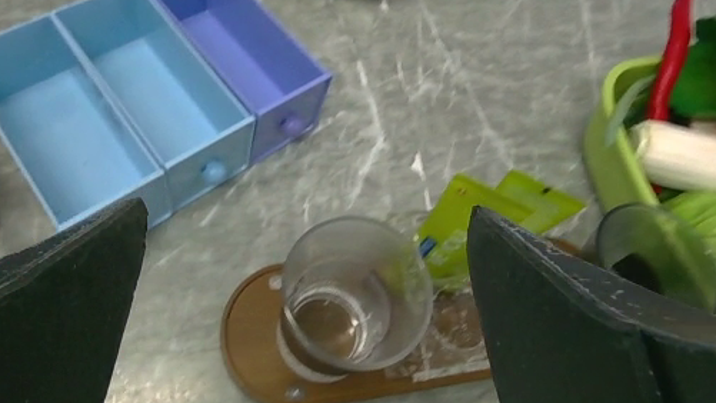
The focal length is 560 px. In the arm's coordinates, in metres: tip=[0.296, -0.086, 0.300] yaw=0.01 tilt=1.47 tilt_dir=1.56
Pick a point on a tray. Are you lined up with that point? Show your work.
Tray: pixel (267, 69)
Spot straight below the gripper: (234, 399)
Gap right in the image ≈ 0.001 m
Gap up in the image ≈ 0.279 m
Image right, in the arm's axes = (cos(yaw), sin(yaw)) = (cos(0.01), sin(0.01)) = (1.000, 0.010)
Image up, in the arm's axes = (-sin(yaw), cos(yaw)) = (-0.010, 1.000)
Move = gap right × image right + gap up × image up = 0.001 × (1.000, 0.010) + 0.279 × (-0.010, 1.000) = (-0.002, 0.279) m
New position = tip + move = (0.296, -0.086) + (-0.002, 0.279) = (0.294, 0.193) m
Length of the move = √((-0.002)² + 0.279²) = 0.279 m
Lined up (within 0.02 m)? 0.279 ≥ 0.02, so no
